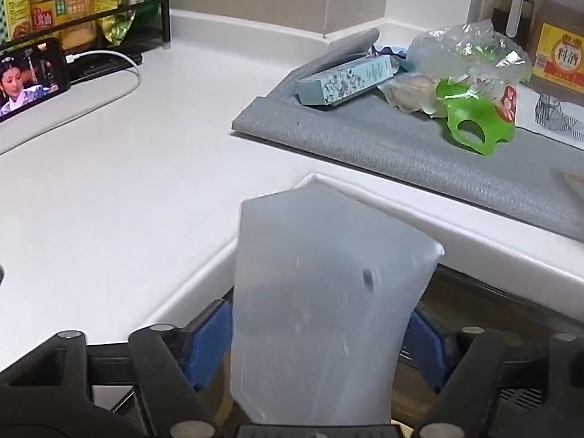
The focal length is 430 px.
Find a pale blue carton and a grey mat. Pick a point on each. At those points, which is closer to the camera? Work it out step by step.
Pale blue carton: pixel (347, 82), depth ~ 47.1 cm
Grey mat: pixel (389, 151), depth ~ 37.6 cm
Compare the depths: 37.6 < 47.1
Closer to the camera: grey mat
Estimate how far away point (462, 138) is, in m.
0.44
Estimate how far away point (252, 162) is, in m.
0.38
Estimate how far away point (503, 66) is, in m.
0.39
